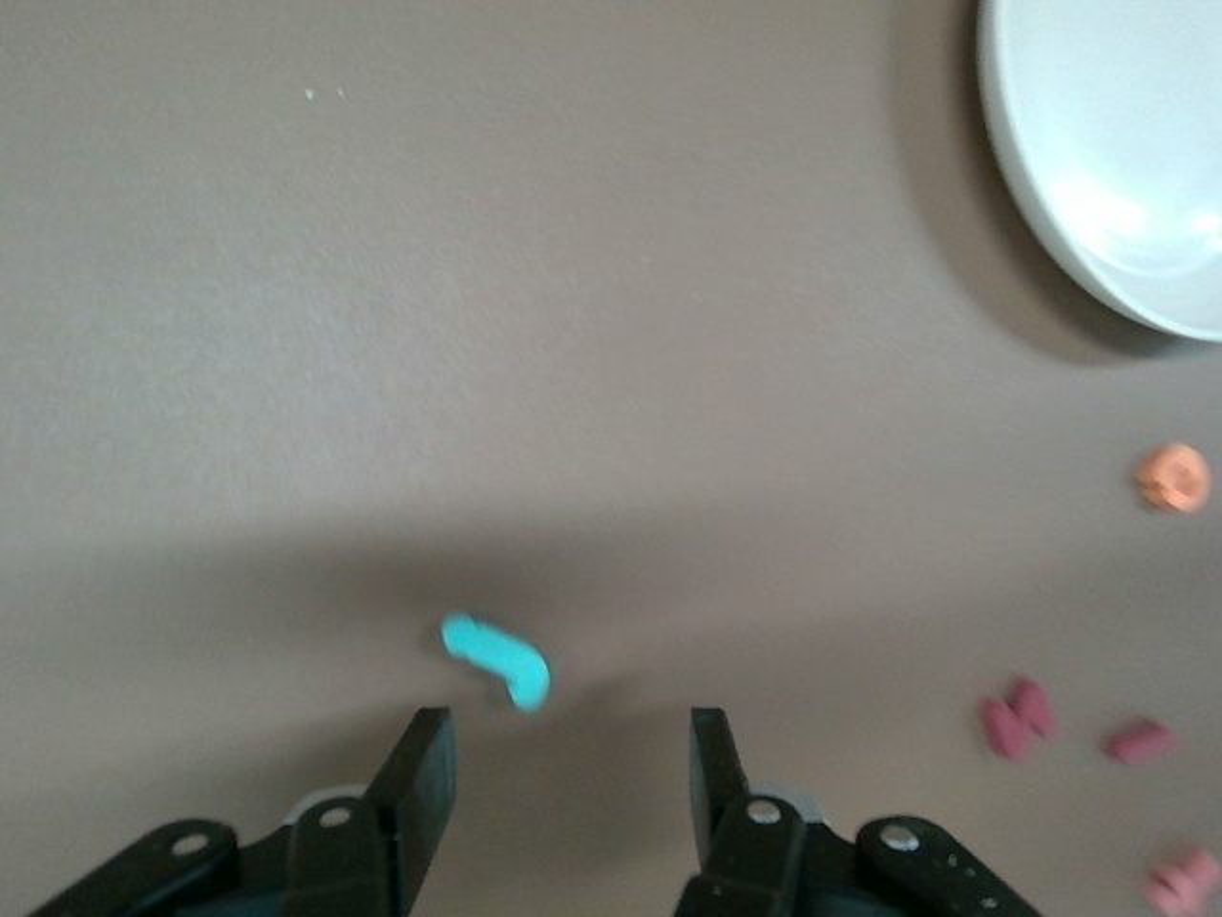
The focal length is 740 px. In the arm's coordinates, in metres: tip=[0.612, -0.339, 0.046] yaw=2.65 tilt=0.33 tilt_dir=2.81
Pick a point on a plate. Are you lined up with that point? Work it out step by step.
Plate: at (1100, 90)
Where the gripper would land: (528, 682)
Error right in the image ≈ 0.214 m
Error up in the image ≈ 0.192 m
Image right, in the arm's axes = (cos(yaw), sin(yaw)) = (cos(2.65), sin(2.65)) = (-0.882, 0.472)
Image up, in the arm's axes = (-sin(yaw), cos(yaw)) = (-0.472, -0.882)
Move = error right · image right + error up · image up = 0.214 · (-0.882, 0.472) + 0.192 · (-0.472, -0.882) = (-0.279, -0.068) m
Target = tip + move = (0.612, -0.339) + (-0.279, -0.068) = (0.333, -0.407) m
Distance to move = √((-0.279)² + (-0.068)²) = 0.287 m
Lined up (within 0.02 m)? 0.287 ≥ 0.02, so no
